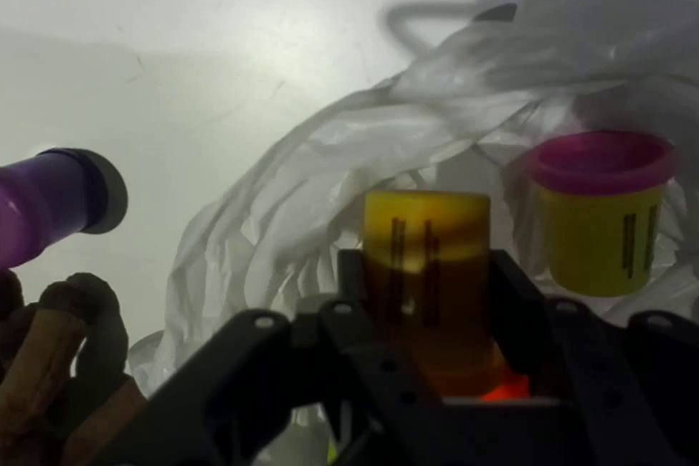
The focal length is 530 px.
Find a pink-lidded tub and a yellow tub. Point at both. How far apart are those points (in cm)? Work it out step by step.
Pink-lidded tub: pixel (605, 232), depth ≈ 19.4 cm
Yellow tub: pixel (425, 226), depth ≈ 15.6 cm
Offset in the image plane ≈ 7.3 cm
Depth offset = 19.4 - 15.6 = 3.8 cm
Total distance = √(offset in the image plane² + depth offset²) = √(7.3² + 3.8²) = 8.2 cm
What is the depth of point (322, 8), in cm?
23.1
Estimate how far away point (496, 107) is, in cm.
16.5
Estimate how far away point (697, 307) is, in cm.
23.5
